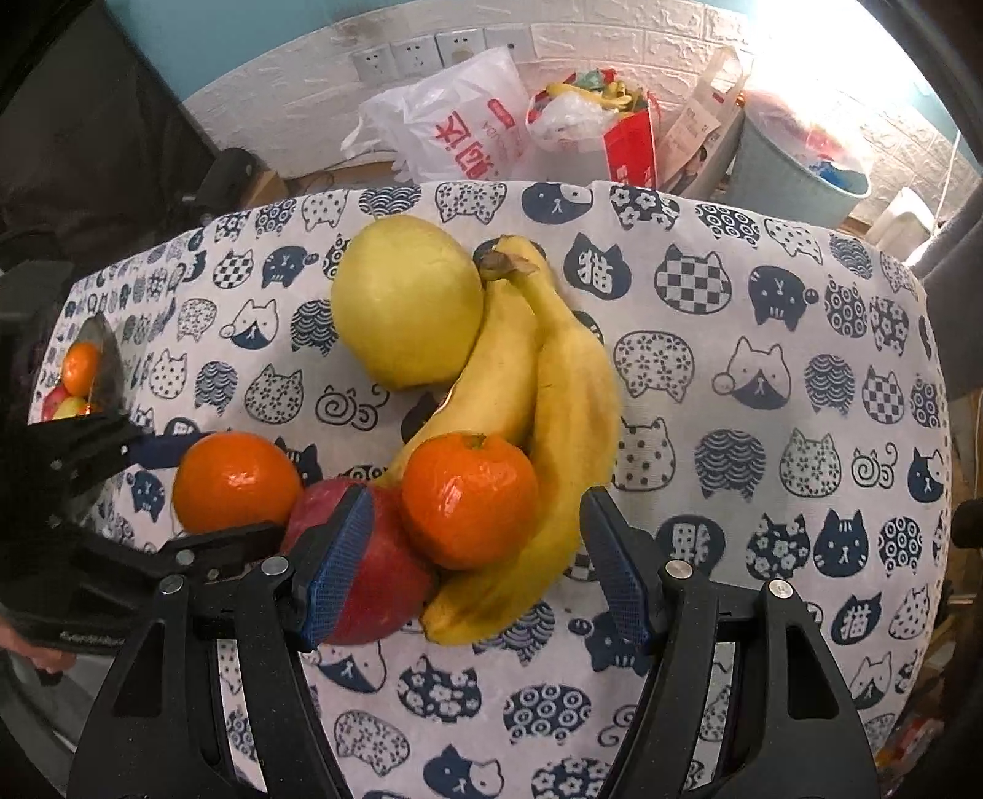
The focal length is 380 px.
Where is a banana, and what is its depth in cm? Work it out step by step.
Pixel: (493, 395)
Endpoints: (451, 387), (528, 431)
Size in the image = sqrt((528 - 451)^2 + (431 - 387)^2) = 89 px
Real size: about 3.7 cm
Distance = focal length * real size / size in the image = 380 * 3.7 / 89 = 15.8 cm
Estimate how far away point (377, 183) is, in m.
0.777
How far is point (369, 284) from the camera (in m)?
0.145
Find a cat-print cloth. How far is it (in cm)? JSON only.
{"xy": [773, 351], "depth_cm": 15.4}
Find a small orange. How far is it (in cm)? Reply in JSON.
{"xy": [469, 489], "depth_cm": 11.2}
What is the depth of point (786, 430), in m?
0.147
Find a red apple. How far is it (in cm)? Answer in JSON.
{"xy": [394, 581], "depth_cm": 11.7}
